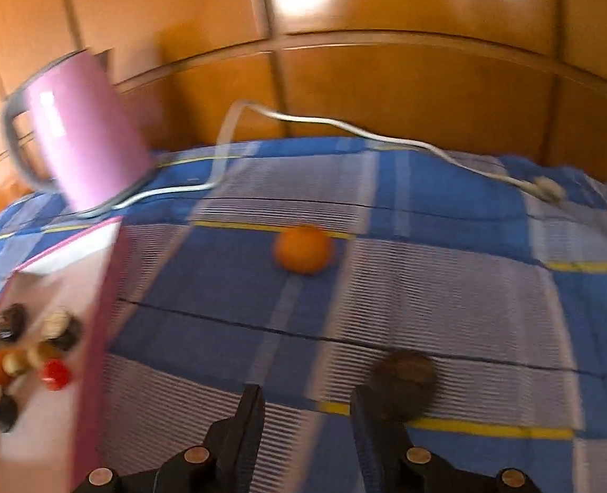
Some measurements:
Input: From the viewpoint of this shot, is the small orange fruit at pixel (304, 249) under 40 cm away?
Output: Yes
Input: Checking: how far is the tray at pixel (100, 340) from the small orange fruit at pixel (304, 249) (centimeters)?
Output: About 16.8 cm
Input: Which one is closer up, the dark fruit at pixel (404, 379) or the tray at pixel (100, 340)?
Output: The dark fruit
Input: Is pixel (116, 70) more in the foreground than pixel (466, 403)?
Output: No
